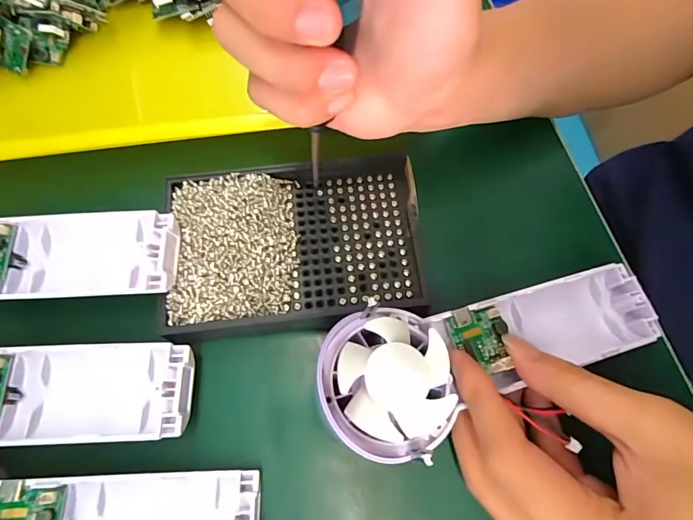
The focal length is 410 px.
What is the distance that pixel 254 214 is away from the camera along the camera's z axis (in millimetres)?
220

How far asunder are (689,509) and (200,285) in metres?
0.207

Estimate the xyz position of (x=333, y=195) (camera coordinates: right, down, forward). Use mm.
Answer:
(-7, -37, 234)

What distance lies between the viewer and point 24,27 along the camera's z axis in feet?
0.877

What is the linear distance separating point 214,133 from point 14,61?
16.0cm

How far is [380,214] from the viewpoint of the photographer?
229 millimetres

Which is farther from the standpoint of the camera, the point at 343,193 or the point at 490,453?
the point at 343,193

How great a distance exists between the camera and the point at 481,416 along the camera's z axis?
0.160 meters

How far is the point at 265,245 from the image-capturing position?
21.7 centimetres

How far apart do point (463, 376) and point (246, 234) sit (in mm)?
129

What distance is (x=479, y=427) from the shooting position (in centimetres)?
15.8

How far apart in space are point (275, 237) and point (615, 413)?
170 millimetres

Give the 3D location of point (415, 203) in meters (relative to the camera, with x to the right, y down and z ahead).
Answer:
(0.037, -0.031, 0.220)

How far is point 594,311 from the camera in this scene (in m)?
0.219

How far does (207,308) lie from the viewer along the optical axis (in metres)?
0.201

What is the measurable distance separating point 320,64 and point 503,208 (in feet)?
0.555

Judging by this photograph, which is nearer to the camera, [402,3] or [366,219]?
[402,3]

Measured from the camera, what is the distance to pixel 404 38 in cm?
14.5

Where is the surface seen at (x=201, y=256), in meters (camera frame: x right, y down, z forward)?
(-0.075, -0.002, 0.208)

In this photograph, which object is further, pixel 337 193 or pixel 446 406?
pixel 337 193

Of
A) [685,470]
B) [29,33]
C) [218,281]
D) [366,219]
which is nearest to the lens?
[685,470]

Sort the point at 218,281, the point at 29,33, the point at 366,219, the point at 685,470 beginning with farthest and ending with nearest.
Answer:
the point at 29,33
the point at 366,219
the point at 218,281
the point at 685,470

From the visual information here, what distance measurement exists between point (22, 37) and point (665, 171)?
0.470m
